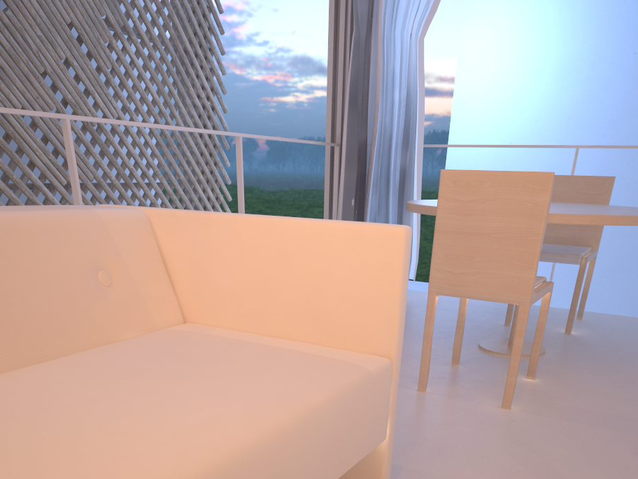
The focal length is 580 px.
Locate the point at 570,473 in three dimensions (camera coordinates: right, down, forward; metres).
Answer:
(0.39, 0.33, 0.82)

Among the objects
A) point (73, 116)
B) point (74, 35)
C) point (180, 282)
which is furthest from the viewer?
point (74, 35)

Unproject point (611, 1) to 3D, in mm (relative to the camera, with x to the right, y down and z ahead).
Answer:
(3119, -2340, 7606)

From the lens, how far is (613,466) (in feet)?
2.77

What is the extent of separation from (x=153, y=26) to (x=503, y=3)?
17.3 feet

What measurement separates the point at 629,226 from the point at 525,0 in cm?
278

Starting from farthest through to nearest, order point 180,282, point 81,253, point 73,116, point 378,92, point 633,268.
point 633,268 → point 378,92 → point 73,116 → point 180,282 → point 81,253

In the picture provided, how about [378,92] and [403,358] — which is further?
[378,92]

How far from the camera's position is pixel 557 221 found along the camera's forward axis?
1.20 m

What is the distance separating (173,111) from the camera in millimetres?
4193

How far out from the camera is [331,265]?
734 millimetres

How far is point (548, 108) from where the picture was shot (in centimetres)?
792

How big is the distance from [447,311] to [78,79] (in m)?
2.50

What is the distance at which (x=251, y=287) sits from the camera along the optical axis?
0.80 meters

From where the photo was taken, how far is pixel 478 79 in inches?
328

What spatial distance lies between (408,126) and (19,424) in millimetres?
1873

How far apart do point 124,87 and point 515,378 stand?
3.27 m

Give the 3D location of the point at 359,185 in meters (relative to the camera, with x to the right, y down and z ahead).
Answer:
(0.14, -0.17, 2.23)

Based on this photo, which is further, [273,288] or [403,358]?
[403,358]

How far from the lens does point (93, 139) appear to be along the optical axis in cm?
363

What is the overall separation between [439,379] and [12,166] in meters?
2.61

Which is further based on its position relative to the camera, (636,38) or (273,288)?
(636,38)

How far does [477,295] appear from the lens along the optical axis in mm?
1109
